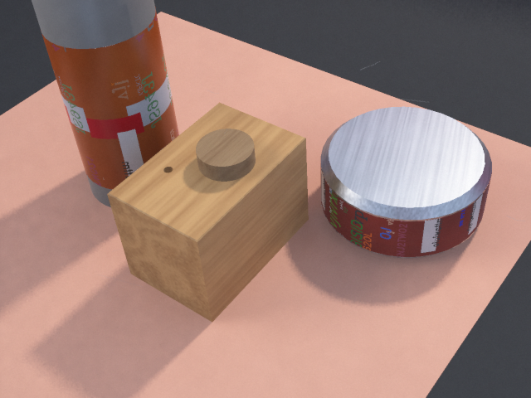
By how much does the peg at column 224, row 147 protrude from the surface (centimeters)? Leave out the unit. 0.9
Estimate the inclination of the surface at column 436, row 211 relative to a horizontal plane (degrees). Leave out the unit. 45
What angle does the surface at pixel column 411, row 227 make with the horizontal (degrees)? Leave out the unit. 90
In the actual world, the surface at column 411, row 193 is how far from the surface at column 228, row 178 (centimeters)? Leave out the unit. 8.8
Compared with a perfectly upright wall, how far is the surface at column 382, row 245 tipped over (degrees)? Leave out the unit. 0
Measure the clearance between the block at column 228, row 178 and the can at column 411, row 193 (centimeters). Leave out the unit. 0.8
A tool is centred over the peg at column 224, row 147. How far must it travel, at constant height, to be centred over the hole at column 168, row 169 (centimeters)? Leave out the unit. 2.7
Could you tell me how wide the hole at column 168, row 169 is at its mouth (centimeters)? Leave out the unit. 0.4
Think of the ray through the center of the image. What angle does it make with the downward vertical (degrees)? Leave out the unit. 46
